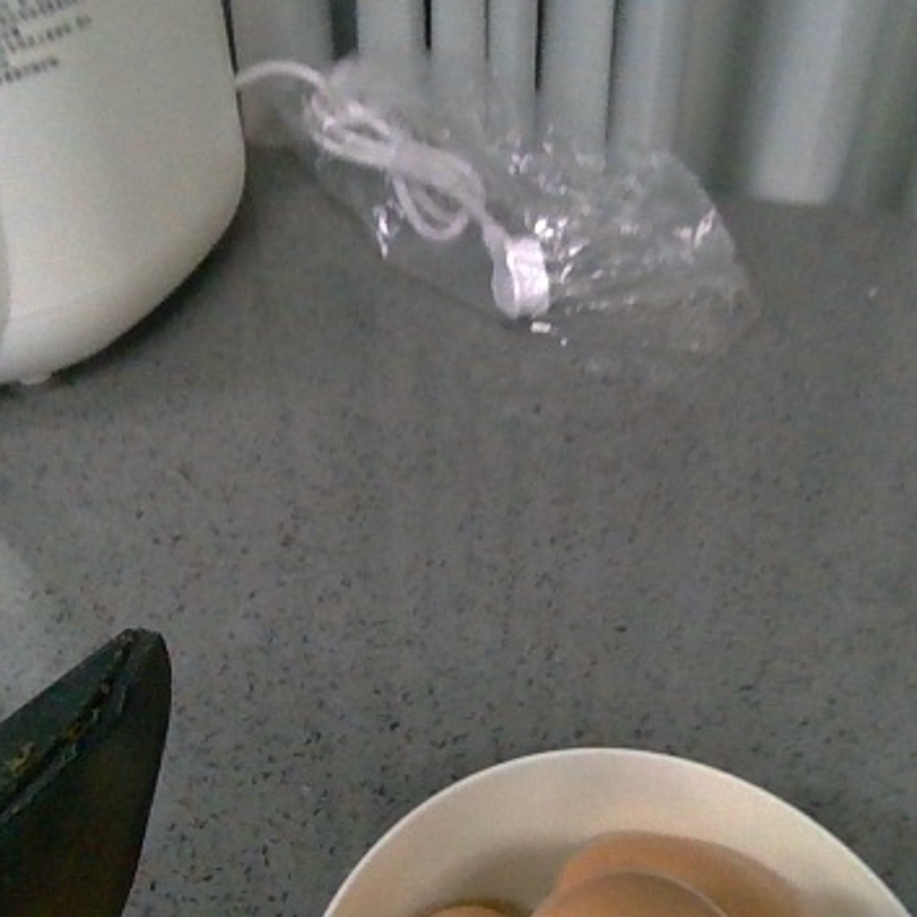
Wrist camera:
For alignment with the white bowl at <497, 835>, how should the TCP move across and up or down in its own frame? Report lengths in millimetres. 6 mm to the left, 106 mm down
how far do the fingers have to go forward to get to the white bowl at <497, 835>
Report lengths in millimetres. Approx. 65 mm
